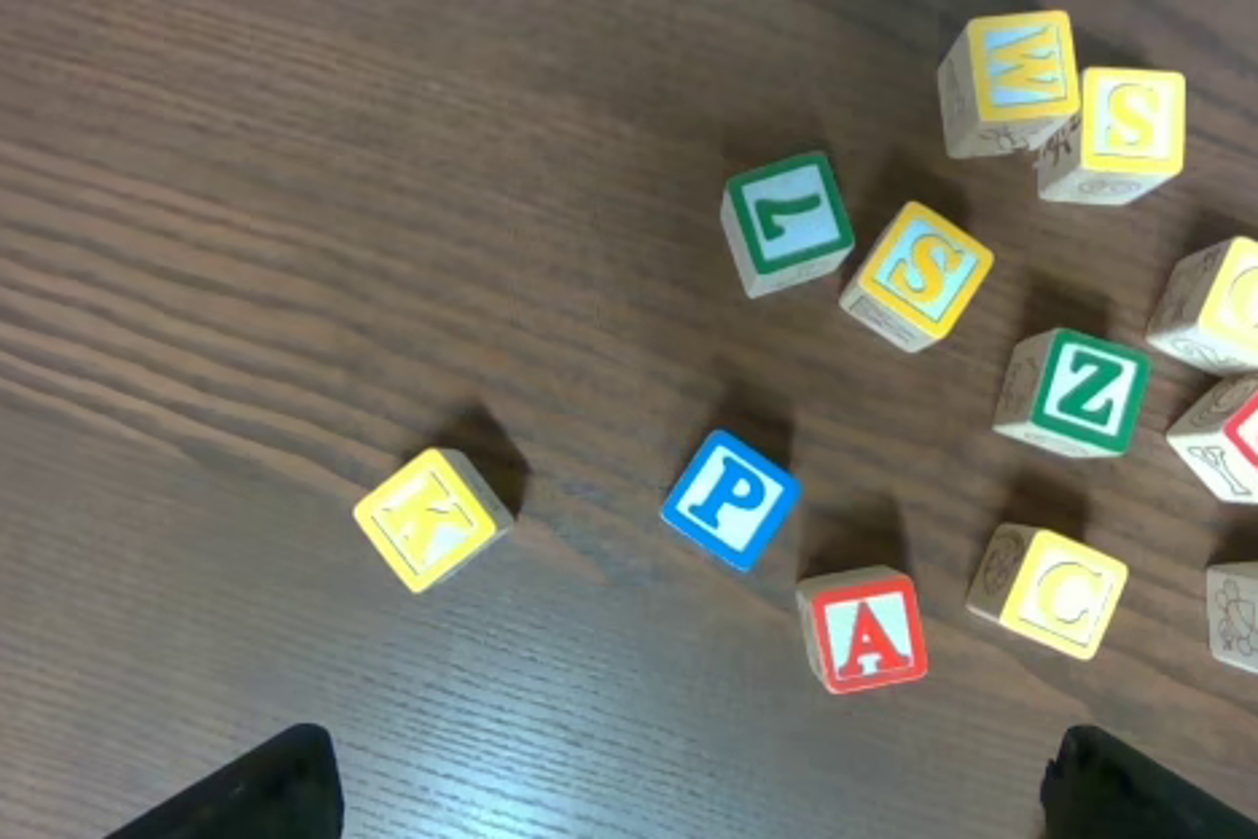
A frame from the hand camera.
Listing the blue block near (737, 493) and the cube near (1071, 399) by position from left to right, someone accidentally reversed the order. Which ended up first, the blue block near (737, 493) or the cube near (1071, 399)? the cube
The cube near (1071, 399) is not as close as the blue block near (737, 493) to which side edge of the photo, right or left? left
